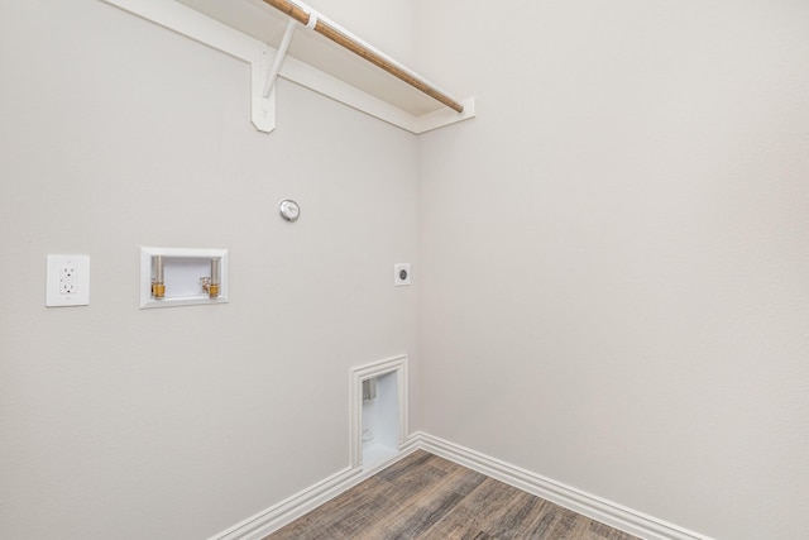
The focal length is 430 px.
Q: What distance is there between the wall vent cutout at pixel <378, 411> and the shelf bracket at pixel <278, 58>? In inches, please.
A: 53.4 inches
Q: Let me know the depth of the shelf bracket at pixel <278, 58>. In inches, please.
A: 48.7 inches
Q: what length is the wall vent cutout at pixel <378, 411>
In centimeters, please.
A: 44.8 centimeters
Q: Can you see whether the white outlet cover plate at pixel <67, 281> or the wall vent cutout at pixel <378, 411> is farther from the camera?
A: the wall vent cutout
